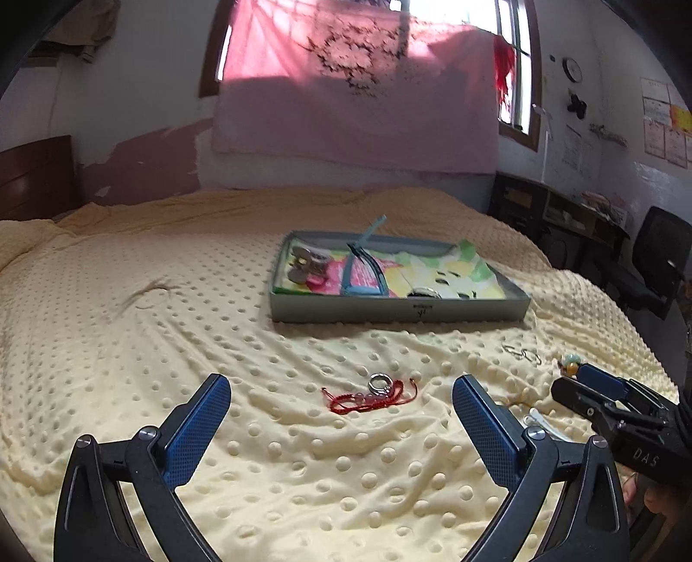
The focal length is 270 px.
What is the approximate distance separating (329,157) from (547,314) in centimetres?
102.1

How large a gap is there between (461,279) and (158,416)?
0.46 meters

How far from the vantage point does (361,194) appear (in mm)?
1053

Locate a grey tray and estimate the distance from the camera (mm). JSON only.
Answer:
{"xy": [398, 309], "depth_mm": 282}

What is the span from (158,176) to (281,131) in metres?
0.64

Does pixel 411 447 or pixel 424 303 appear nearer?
pixel 411 447

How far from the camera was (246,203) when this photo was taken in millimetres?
942

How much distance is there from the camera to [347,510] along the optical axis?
126mm

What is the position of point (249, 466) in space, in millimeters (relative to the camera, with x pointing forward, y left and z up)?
(146, 62, -111)

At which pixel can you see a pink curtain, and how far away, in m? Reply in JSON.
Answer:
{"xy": [355, 95], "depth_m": 0.890}

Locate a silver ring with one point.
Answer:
[389, 387]

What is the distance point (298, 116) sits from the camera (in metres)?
0.92

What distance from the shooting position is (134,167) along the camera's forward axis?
898mm

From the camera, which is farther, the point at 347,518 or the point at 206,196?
the point at 206,196

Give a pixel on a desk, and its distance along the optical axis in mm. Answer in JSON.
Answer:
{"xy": [562, 216], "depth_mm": 908}

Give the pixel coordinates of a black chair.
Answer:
[658, 260]

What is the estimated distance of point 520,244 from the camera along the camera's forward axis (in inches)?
24.64

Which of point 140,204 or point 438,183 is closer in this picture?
point 140,204

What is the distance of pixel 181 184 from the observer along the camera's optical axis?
100.4 cm

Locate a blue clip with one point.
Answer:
(361,270)

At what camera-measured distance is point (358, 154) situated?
3.377 feet

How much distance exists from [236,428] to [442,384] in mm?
168

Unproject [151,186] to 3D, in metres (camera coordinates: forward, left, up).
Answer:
(0.973, 0.941, 0.567)
